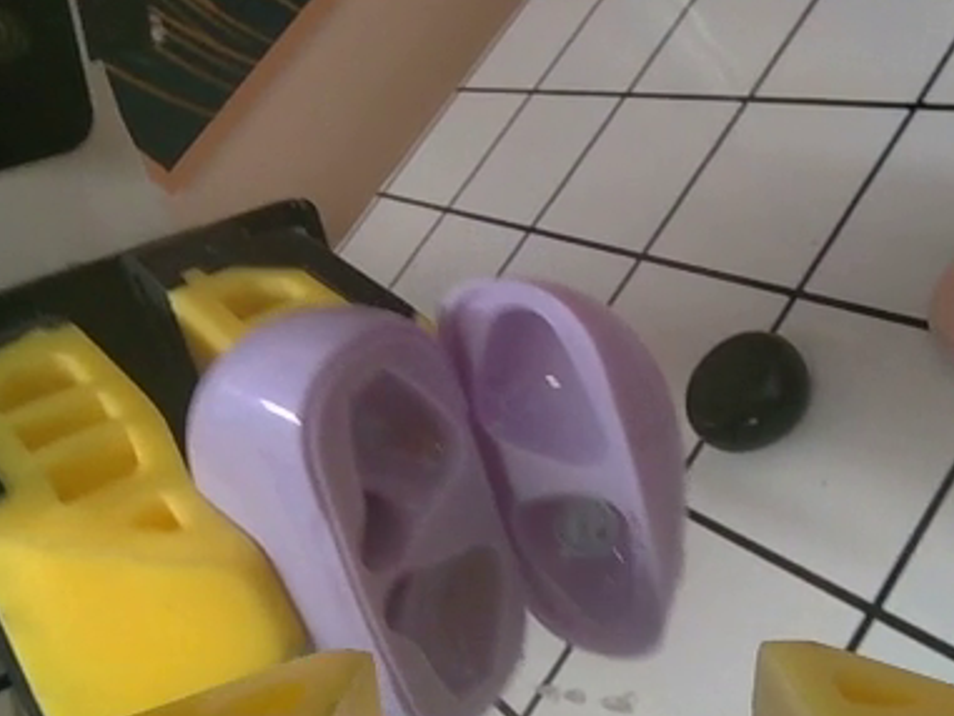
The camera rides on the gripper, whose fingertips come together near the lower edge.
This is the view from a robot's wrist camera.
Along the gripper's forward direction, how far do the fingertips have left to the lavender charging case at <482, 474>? 0.7 in
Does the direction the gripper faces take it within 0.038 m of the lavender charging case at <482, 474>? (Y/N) Y
